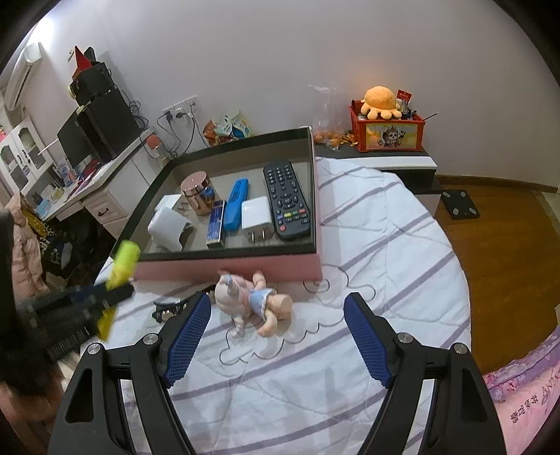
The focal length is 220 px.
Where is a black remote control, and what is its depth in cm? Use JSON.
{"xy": [290, 210], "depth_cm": 26.0}
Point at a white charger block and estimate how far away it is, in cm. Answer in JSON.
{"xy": [257, 226], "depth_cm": 25.0}
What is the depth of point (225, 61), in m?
0.763
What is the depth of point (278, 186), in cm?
29.2
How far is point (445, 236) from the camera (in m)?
0.200
